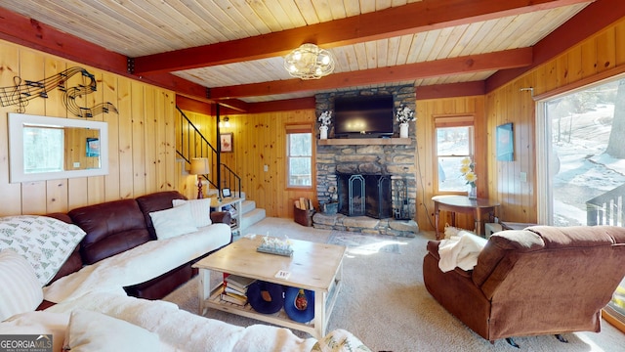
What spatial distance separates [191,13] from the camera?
206 centimetres

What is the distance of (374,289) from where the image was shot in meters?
2.47

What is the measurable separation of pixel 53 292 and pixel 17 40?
2194 mm

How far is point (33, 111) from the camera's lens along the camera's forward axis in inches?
89.4

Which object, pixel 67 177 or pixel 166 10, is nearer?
pixel 166 10

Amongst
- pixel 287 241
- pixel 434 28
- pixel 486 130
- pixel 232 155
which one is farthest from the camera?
pixel 232 155

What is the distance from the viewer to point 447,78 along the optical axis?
3973mm

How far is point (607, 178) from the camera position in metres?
2.04

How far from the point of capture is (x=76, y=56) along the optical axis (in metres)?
2.51

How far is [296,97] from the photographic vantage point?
5.09m

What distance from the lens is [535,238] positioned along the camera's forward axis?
1503 millimetres

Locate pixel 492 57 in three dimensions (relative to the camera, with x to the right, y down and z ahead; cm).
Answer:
(221, -146, 295)

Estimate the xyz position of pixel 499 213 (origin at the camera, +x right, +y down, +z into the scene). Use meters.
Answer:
(2.79, 0.56, 3.58)

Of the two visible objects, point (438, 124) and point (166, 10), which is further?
point (438, 124)

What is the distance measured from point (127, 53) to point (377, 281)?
3950 millimetres

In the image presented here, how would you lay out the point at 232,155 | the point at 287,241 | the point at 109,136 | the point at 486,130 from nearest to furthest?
1. the point at 287,241
2. the point at 109,136
3. the point at 486,130
4. the point at 232,155

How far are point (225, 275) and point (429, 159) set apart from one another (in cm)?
390

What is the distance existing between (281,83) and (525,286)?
3772 millimetres

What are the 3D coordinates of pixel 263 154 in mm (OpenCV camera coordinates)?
(-1131, -504, 5508)

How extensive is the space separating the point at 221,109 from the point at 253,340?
18.2 feet

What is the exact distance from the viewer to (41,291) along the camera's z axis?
1604 mm

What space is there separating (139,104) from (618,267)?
4870mm

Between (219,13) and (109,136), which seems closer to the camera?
(219,13)
